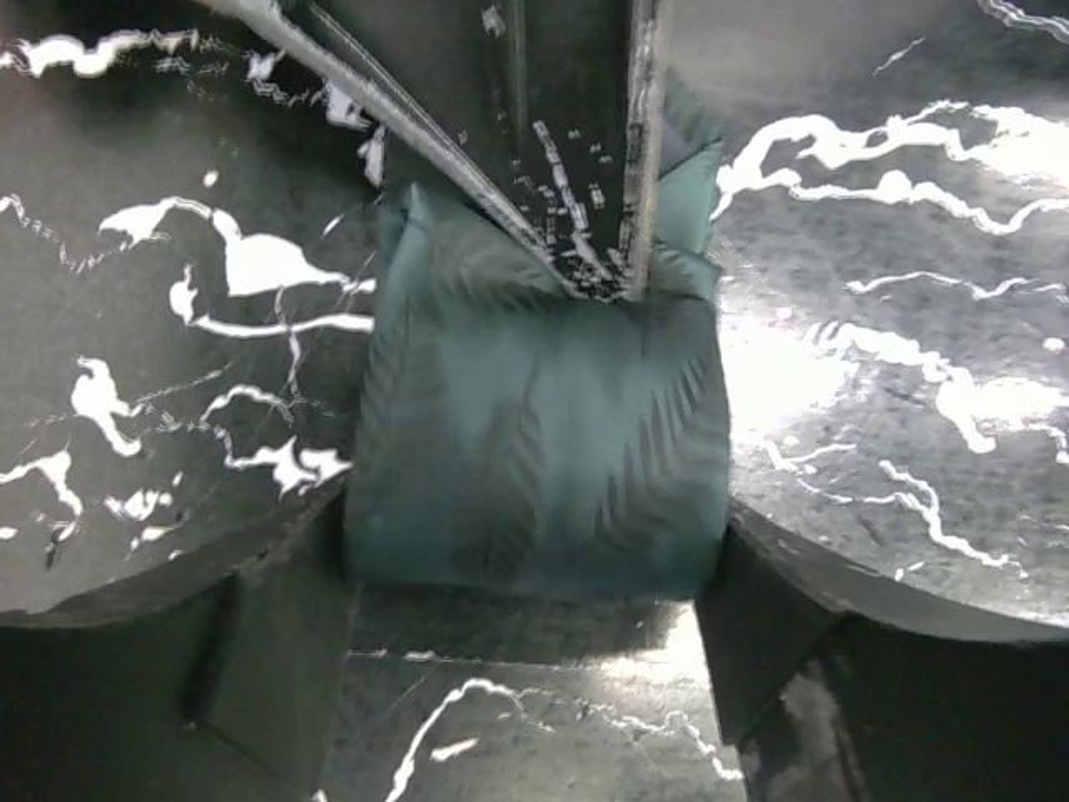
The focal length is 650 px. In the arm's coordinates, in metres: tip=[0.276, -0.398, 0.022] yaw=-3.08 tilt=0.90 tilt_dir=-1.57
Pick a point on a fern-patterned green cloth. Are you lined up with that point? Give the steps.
Fern-patterned green cloth: pixel (540, 451)
Going straight down, the gripper lands at: (528, 491)
Gap right in the image ≈ -0.001 m
Gap up in the image ≈ 0.010 m
Image right, in the arm's axes = (cos(yaw), sin(yaw)) = (cos(-3.08), sin(-3.08)) = (-0.998, -0.062)
Image up, in the arm's axes = (-sin(yaw), cos(yaw)) = (0.062, -0.998)
Move = gap right × image right + gap up × image up = -0.001 × (-0.998, -0.062) + 0.010 × (0.062, -0.998) = (0.002, -0.010) m
Target = tip + move = (0.276, -0.398) + (0.002, -0.010) = (0.278, -0.408) m
Length of the move = √(0.002² + (-0.010)²) = 0.010 m
Lined up (within 0.02 m)? 0.010 < 0.02, so yes
